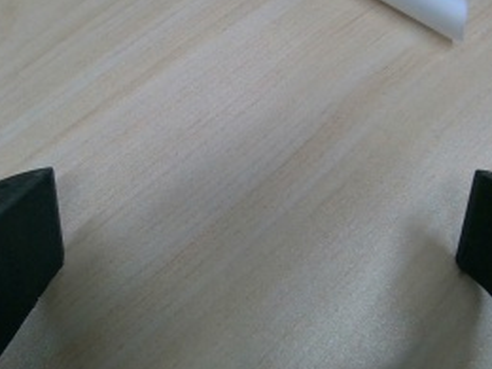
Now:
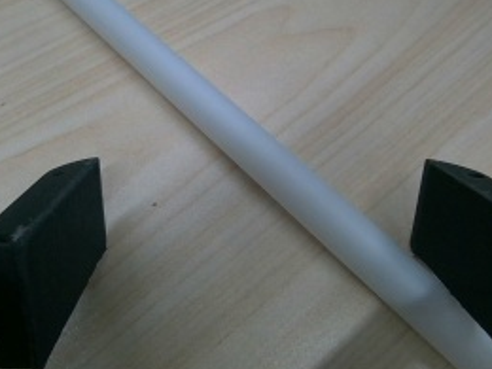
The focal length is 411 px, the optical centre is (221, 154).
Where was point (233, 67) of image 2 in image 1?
out of view
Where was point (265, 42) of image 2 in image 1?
out of view
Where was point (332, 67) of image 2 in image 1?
out of view
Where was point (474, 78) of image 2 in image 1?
out of view
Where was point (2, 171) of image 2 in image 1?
out of view
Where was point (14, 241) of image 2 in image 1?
on the gripper
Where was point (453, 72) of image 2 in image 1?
out of view
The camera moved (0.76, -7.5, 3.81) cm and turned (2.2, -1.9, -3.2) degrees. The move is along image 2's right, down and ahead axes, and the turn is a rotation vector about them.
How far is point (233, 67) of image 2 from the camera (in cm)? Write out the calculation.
Match in image 1: out of view, so can't triangulate
Depth by eye ≈ 13.0 cm
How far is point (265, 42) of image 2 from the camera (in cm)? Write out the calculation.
Match in image 1: out of view, so can't triangulate
Depth by eye ≈ 13.5 cm
